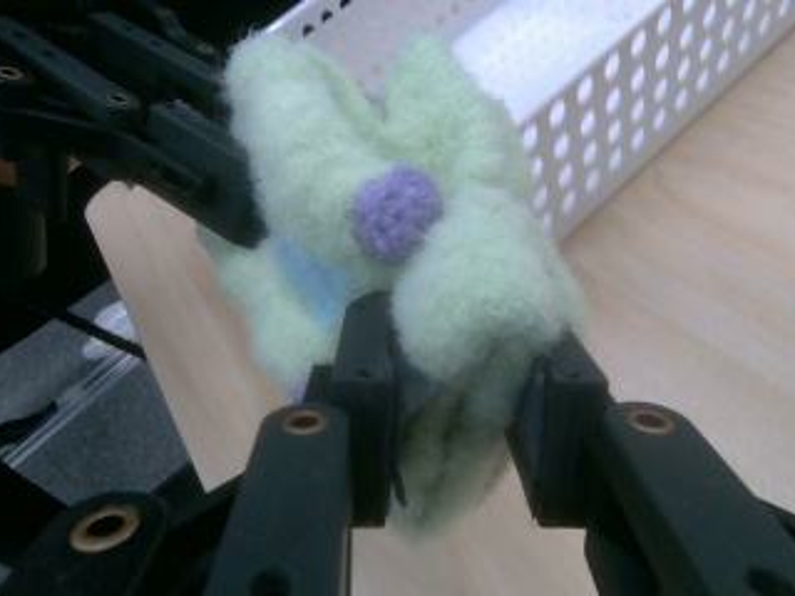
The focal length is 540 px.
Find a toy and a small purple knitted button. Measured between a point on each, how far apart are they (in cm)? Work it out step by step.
Toy: at (416, 249), depth ≈ 8.4 cm
Small purple knitted button: at (398, 212), depth ≈ 8.3 cm
Gap in the image plane ≈ 0.6 cm
Depth gap = 8.4 - 8.3 = 0.1 cm
Total distance = √(gap in the image plane² + depth gap²) = √(0.6² + 0.1²) = 0.6 cm
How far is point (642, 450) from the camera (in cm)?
6.3
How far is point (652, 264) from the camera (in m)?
0.225
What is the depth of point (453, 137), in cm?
9.2
